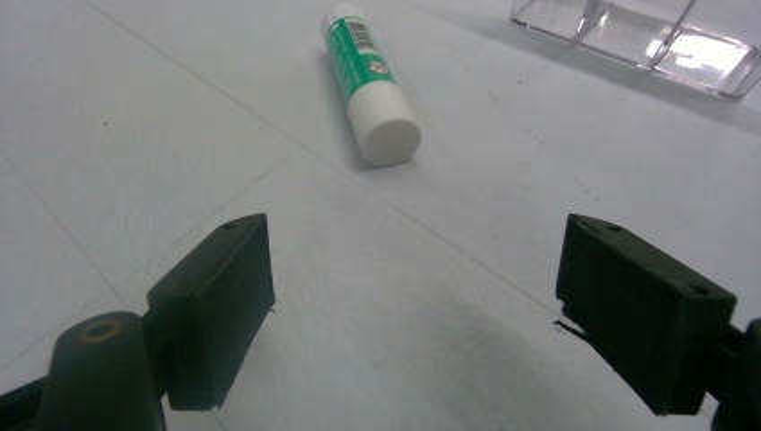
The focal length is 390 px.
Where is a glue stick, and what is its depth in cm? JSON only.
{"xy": [386, 130], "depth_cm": 15.3}
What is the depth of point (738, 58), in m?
0.21
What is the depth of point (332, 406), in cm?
11.6
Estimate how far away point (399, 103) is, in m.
0.16
